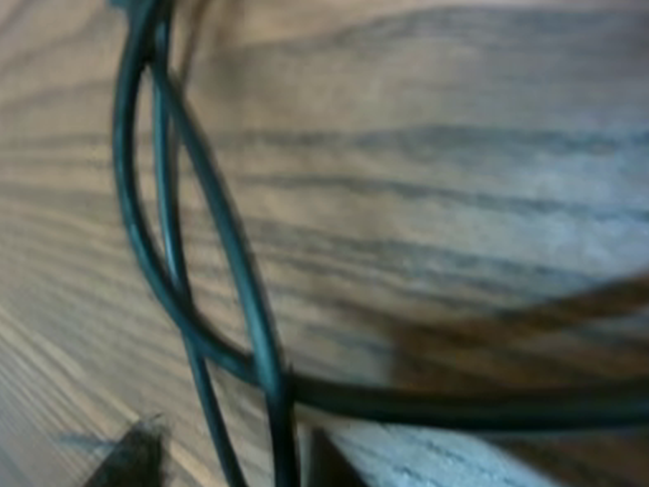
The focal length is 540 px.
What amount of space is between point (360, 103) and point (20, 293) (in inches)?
6.07

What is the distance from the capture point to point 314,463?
9.1cm

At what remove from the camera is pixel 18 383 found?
200 mm

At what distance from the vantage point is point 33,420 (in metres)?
0.198

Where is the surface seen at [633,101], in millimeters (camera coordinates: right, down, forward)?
(42, -20, 81)

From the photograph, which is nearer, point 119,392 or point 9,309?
point 119,392

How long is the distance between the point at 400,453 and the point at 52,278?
0.130 metres

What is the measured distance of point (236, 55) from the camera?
11.6 centimetres

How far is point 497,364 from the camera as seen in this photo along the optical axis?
3.81 inches

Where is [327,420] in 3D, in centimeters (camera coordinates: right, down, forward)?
(0.0, 3.9, 11.8)

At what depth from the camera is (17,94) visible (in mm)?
167

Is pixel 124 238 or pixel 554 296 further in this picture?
pixel 124 238

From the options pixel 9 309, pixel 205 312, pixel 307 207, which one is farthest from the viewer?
pixel 9 309

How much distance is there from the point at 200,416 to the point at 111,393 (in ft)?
0.137

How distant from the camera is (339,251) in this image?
0.362 feet

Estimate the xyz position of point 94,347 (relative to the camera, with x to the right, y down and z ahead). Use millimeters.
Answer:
(-75, 34, 165)

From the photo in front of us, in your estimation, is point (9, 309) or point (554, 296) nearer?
point (554, 296)

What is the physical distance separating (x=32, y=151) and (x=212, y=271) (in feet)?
0.288

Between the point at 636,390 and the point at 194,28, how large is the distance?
110 millimetres

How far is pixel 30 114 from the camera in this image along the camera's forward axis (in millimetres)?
165

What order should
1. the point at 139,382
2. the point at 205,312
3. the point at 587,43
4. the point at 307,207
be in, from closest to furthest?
the point at 587,43 → the point at 307,207 → the point at 205,312 → the point at 139,382

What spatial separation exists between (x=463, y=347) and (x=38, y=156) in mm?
144

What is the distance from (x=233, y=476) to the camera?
134 mm
